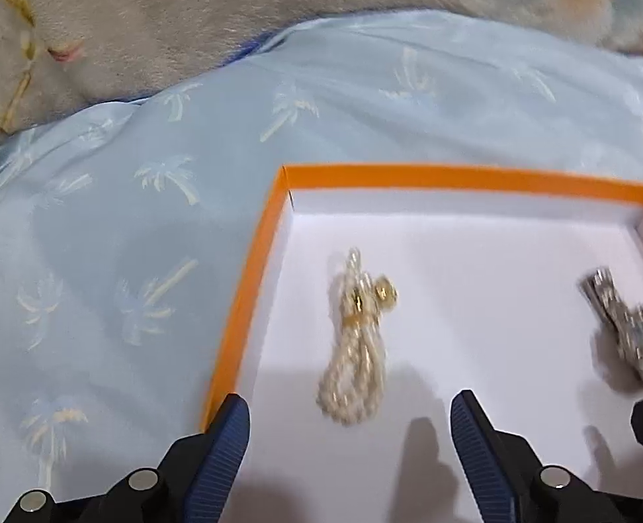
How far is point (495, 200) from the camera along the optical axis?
0.191 metres

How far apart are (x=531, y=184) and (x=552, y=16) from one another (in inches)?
8.46

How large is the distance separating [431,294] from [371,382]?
4.8 centimetres

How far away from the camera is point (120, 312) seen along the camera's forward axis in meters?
0.180

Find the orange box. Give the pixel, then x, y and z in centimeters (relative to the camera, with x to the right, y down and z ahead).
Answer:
(242, 319), at (-3.0, 2.2, 15.1)

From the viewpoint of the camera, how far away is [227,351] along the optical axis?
5.48 inches

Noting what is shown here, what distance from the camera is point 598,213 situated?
184 mm

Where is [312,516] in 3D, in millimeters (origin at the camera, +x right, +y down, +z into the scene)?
(-4, 82, 113)

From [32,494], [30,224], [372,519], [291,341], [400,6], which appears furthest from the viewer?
[400,6]

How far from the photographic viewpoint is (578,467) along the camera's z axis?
0.359ft

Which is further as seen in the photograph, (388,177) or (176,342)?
(388,177)

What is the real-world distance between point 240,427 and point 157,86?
0.324m

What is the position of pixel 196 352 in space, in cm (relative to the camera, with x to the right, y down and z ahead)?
(-5.3, 3.7, 16.3)

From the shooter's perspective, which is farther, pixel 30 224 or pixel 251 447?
pixel 30 224

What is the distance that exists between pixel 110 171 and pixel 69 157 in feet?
0.205

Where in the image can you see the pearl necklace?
(351,345)

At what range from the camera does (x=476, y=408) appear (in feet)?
0.325

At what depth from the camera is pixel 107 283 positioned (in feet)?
0.628

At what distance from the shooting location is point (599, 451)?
0.112 m
